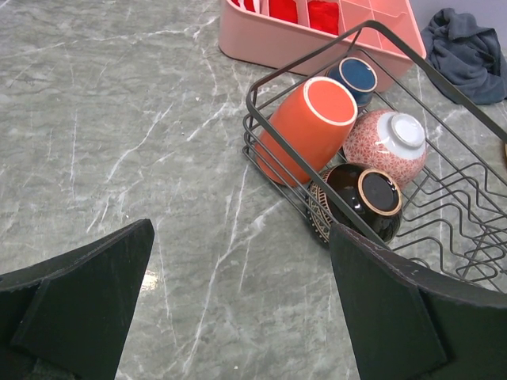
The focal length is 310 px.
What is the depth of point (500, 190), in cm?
51.1
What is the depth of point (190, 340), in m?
0.289
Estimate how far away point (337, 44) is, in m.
0.415
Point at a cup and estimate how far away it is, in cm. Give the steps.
Pixel: (352, 73)
Edge pixels: (341, 61), (372, 98)
Span in pixels = √((372 - 341)² + (98 - 61)²) = 48 px
Real span ≈ 5.6 cm
Distance from the camera = focal length × real span / span in pixels = 310 × 5.6 / 48 = 36.2 cm
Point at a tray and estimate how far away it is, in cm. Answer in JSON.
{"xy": [469, 247], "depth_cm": 43.9}
